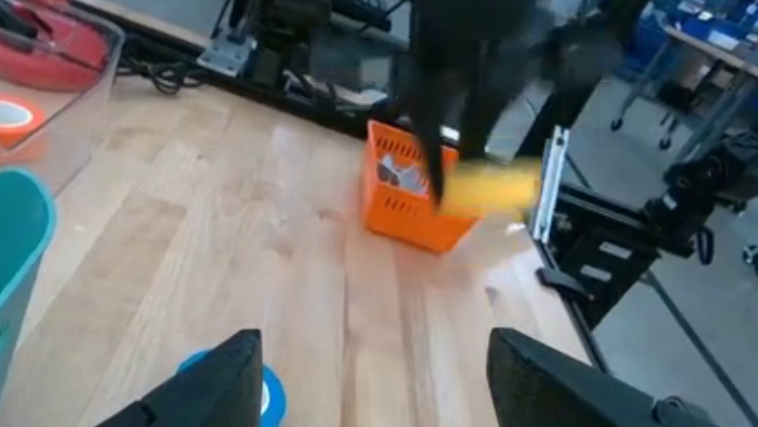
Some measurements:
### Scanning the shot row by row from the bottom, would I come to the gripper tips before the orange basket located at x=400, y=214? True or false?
True

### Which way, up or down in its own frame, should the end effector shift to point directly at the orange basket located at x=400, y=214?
Down

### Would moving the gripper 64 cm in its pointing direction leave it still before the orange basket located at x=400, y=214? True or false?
False

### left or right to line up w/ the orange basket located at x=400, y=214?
Right

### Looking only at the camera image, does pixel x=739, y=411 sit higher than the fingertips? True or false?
False

